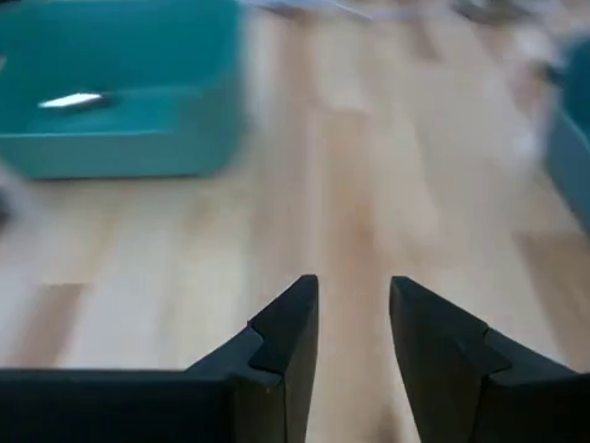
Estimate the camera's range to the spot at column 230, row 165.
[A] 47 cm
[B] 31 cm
[B] 31 cm
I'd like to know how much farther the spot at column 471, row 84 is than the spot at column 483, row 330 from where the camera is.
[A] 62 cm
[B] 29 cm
[B] 29 cm
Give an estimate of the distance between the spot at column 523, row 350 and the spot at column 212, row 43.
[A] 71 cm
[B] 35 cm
[B] 35 cm
